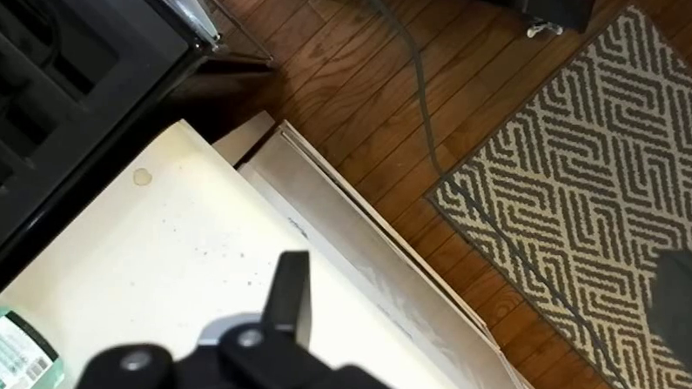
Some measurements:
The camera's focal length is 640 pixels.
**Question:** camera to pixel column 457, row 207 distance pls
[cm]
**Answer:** 135.6 centimetres

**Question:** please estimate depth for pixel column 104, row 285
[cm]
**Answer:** 45.1 centimetres

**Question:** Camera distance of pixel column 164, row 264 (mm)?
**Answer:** 449 millimetres

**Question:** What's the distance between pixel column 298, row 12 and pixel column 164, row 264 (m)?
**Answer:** 0.917 metres

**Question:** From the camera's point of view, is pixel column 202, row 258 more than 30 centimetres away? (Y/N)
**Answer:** Y

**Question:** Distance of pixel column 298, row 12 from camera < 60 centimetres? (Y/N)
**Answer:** N

